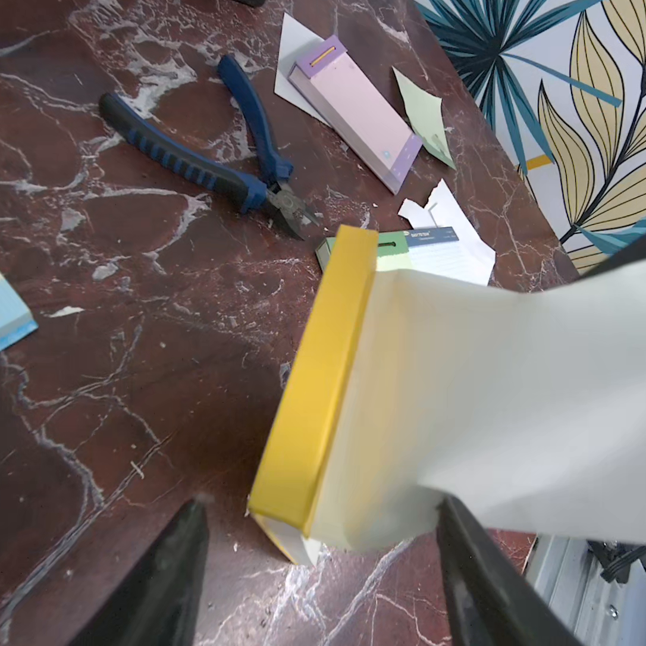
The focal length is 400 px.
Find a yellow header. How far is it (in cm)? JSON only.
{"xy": [288, 480], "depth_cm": 9.9}
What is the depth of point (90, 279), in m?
0.209
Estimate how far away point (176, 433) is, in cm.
20.3
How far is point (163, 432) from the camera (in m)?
0.201
